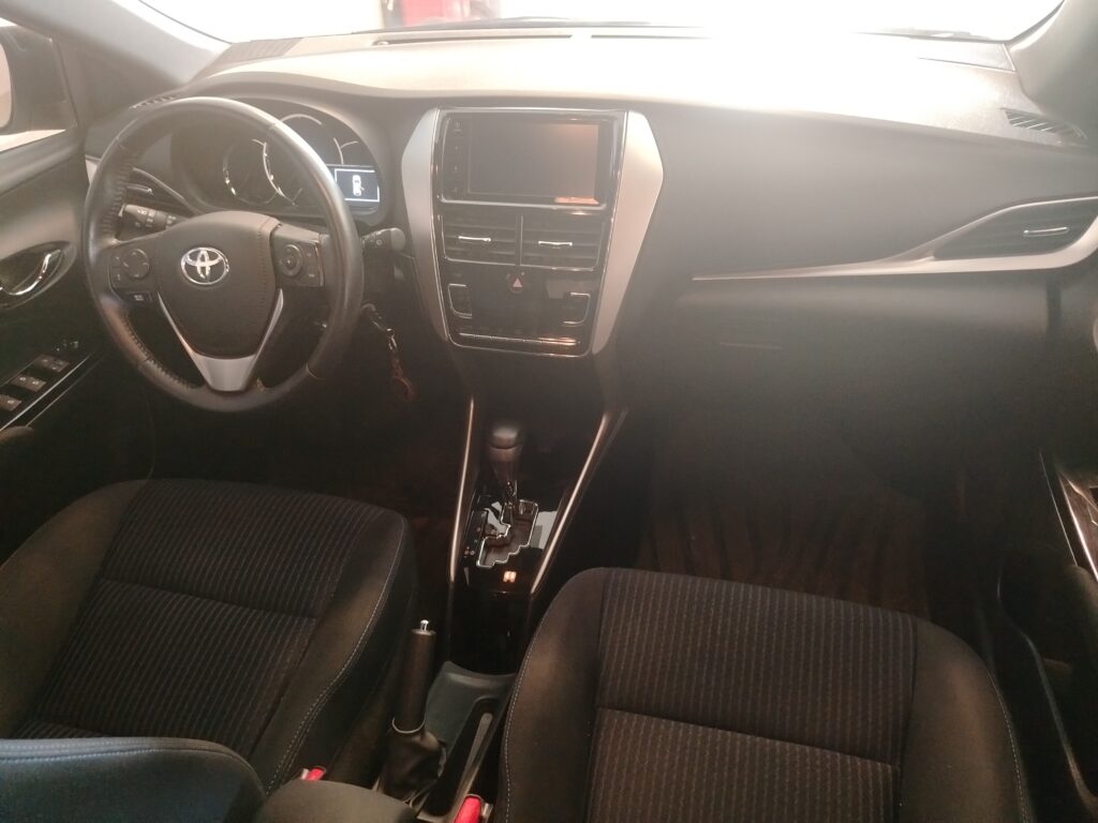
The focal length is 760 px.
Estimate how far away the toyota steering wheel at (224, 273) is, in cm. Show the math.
Opposite edges: (222, 98), (222, 413)
Physical size: about 39.2 cm
Size in the image = 413 - 98 = 315 px
Distance from the camera = focal length * physical size / size in the image = 760 * 39.2 / 315 = 94.6 cm
